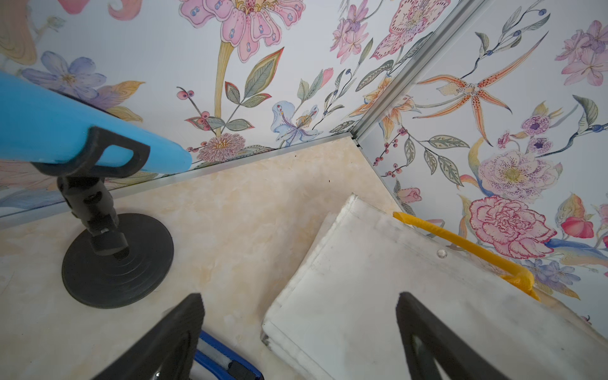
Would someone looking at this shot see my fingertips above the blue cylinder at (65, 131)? nope
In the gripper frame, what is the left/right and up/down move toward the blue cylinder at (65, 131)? left by 11.6 cm, up by 6.3 cm
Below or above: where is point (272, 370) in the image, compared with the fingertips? below
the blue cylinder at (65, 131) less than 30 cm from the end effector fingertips yep
